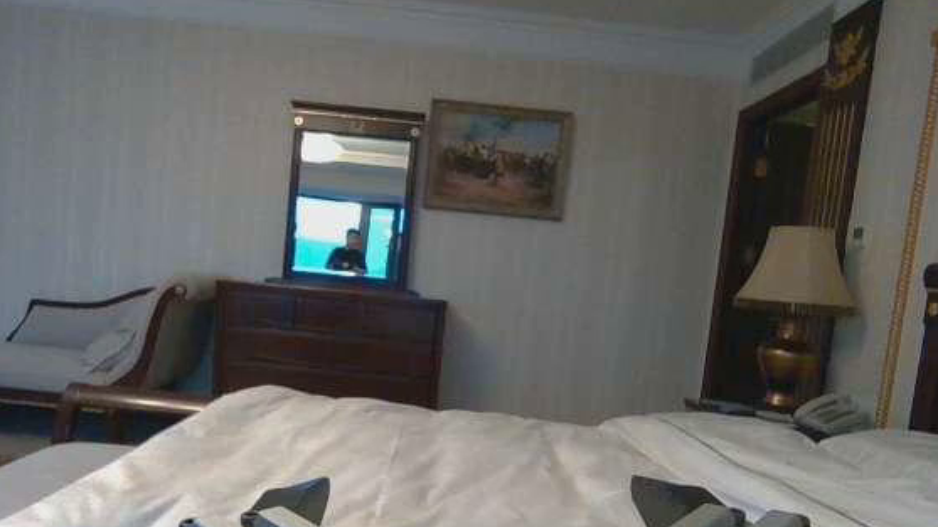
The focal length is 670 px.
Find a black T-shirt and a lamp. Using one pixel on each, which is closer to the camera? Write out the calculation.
Black T-shirt: at (344, 258), depth: about 365.0 cm
Lamp: at (797, 280), depth: about 237.7 cm
Depths: 237.7 < 365.0
Answer: lamp
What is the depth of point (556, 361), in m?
3.749
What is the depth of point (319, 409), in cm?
163.5
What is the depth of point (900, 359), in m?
2.206
